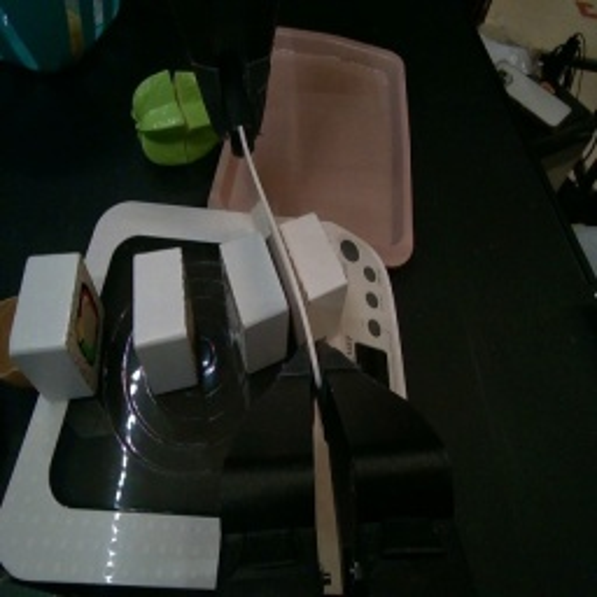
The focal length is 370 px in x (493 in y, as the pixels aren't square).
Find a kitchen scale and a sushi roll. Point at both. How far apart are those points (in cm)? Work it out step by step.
Kitchen scale: at (96, 525), depth ≈ 14.9 cm
Sushi roll: at (176, 315), depth ≈ 14.9 cm
Difference in the image plane ≈ 7.3 cm
Depth difference = 14.9 - 14.9 = 0.0 cm
Straight-line distance = √(difference in the image plane² + depth difference²) = √(7.3² + 0.0²) = 7.3 cm
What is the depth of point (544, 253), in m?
0.29
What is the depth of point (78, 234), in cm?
25.0
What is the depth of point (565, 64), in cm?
76.7
